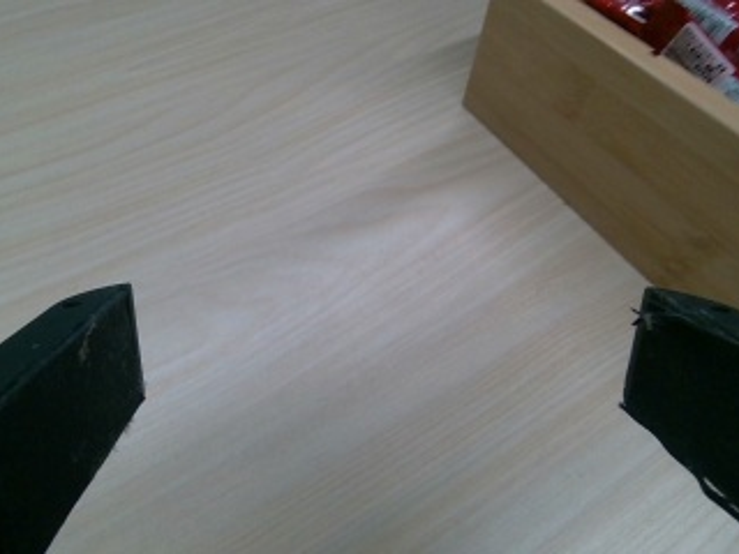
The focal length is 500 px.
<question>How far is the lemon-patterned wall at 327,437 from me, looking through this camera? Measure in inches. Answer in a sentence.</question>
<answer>I don't see a lemon-patterned wall.</answer>
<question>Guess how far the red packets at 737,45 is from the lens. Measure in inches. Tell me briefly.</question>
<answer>7.8 inches, roughly.</answer>
